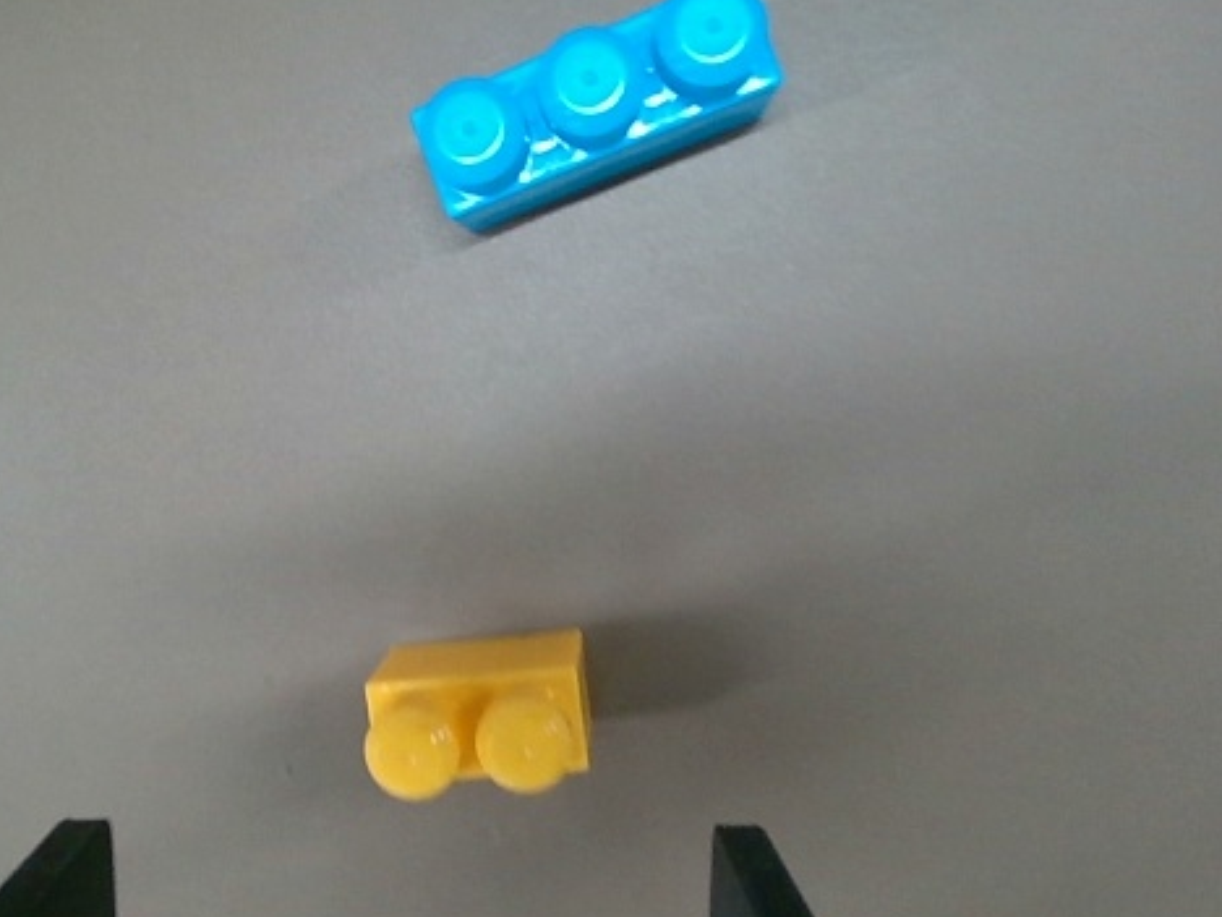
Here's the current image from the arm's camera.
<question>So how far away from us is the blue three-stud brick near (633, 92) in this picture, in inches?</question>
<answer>9.9</answer>
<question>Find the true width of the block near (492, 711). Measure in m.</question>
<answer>0.042</answer>
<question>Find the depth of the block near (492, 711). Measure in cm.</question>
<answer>27.8</answer>
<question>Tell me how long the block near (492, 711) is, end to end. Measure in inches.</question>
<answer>2.4</answer>
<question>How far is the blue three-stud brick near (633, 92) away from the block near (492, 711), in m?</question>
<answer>0.166</answer>
